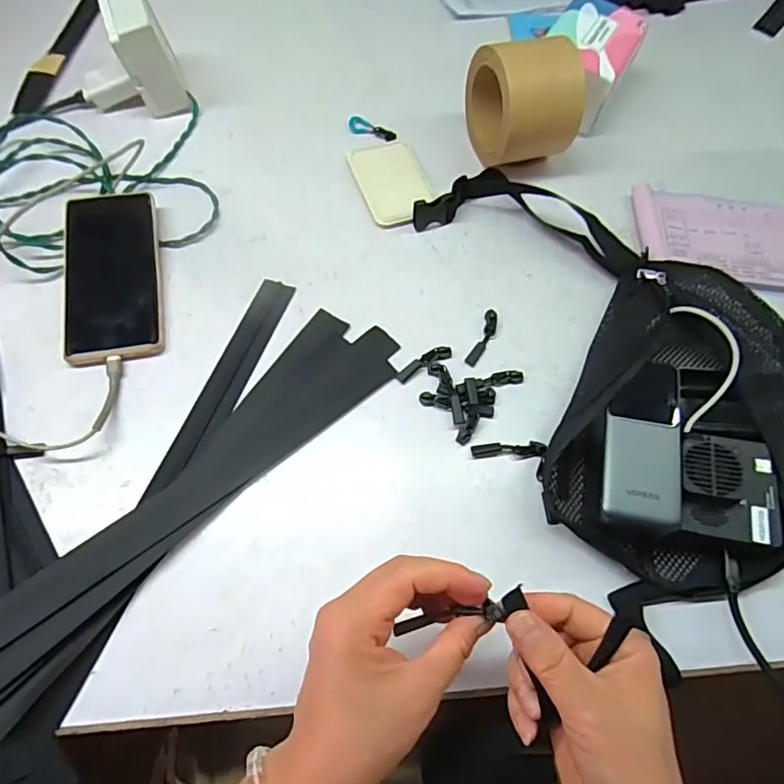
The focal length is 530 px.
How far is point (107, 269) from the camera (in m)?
0.447
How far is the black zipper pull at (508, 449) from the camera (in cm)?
41.9
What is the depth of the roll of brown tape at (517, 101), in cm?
52.2
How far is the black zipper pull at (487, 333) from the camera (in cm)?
46.4
